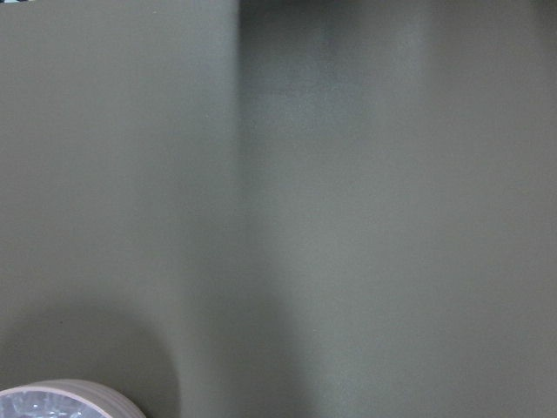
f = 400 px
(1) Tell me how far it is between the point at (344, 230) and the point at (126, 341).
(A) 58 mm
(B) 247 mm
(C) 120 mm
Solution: B
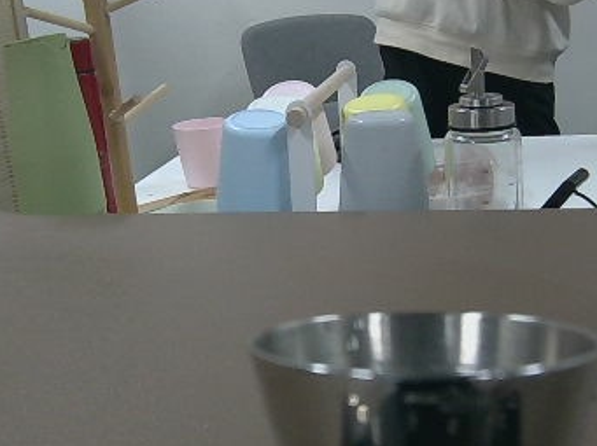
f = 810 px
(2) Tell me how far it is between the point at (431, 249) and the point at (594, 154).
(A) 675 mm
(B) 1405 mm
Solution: A
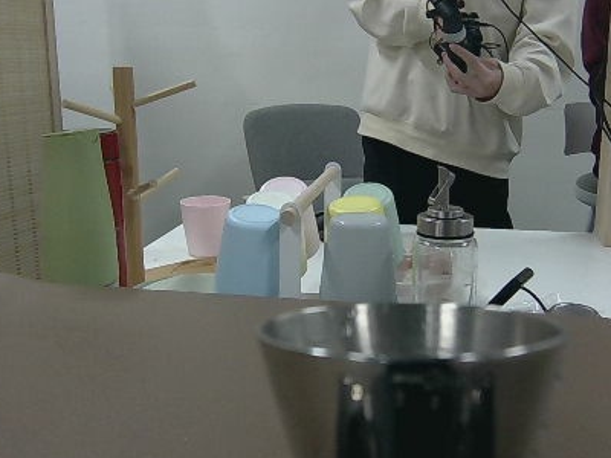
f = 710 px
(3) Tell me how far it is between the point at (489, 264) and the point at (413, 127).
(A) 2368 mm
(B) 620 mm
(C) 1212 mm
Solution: B
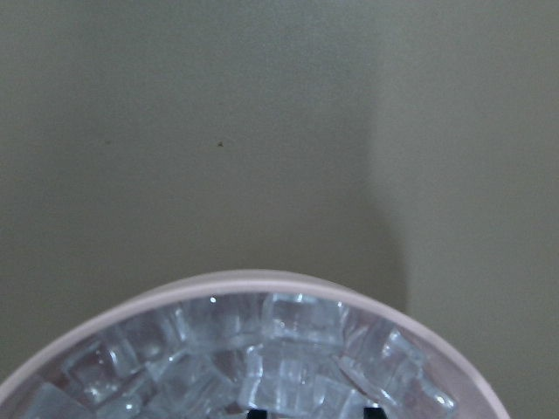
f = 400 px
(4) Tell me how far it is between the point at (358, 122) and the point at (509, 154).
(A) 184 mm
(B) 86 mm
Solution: B
